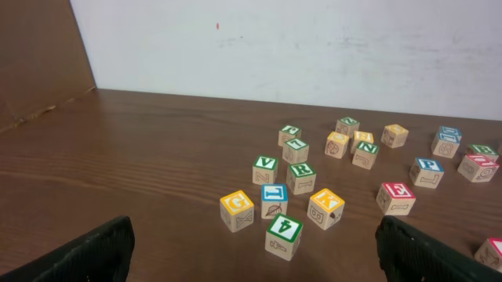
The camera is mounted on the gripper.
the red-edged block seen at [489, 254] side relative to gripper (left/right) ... Right
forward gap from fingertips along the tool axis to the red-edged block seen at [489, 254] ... 10.6 centimetres
